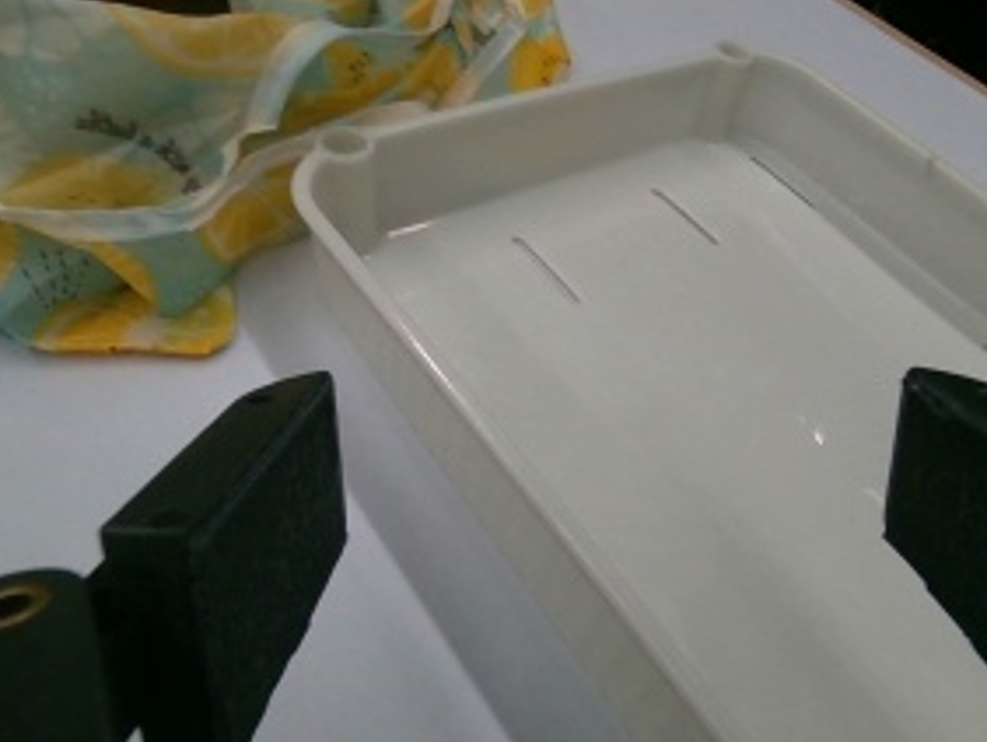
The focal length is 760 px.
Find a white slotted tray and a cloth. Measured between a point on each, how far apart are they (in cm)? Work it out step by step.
White slotted tray: pixel (652, 264), depth ≈ 26.1 cm
Cloth: pixel (61, 141), depth ≈ 18.9 cm
Difference across the image ≈ 15.9 cm
Depth difference = 26.1 - 18.9 = 7.2 cm
Distance = sqrt(difference across the image^2 + depth difference^2) = sqrt(15.9^2 + 7.2^2) = 17.5 cm
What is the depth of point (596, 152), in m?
0.285
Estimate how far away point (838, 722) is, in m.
0.172
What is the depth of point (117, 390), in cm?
19.3
